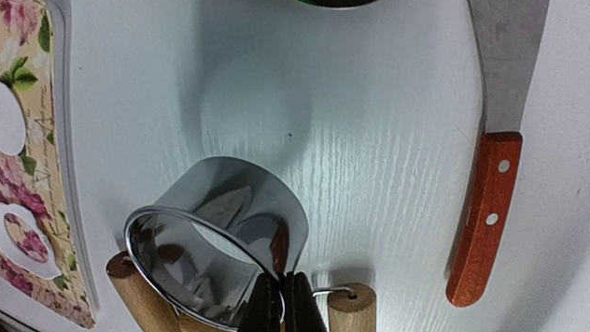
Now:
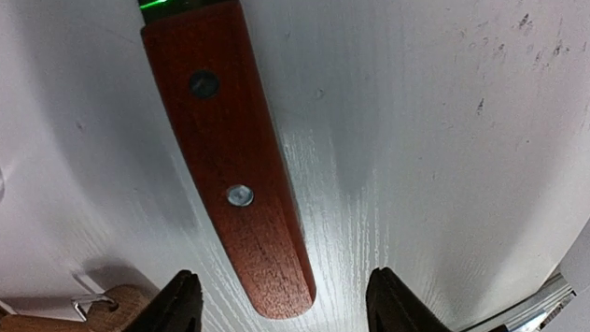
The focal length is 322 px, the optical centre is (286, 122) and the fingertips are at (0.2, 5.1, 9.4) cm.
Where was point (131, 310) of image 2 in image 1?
[365, 301]
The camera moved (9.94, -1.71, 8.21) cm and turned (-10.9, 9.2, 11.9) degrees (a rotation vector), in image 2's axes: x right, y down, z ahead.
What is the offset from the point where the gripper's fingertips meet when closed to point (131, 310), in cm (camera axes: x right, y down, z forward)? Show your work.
Same point in image 1: (365, 301)
Lens distortion: too large to triangulate
Depth ≈ 10.7 cm
Right of the camera ≈ -6.4 cm
Down from the camera ≈ 7.8 cm
From the fingertips = (right, down, depth) - fingertips = (-6.4, 7.8, 10.7) - (0.2, 5.1, 9.4) = (-6.6, 2.7, 1.3) cm
Is that point where the fingertips would close? no
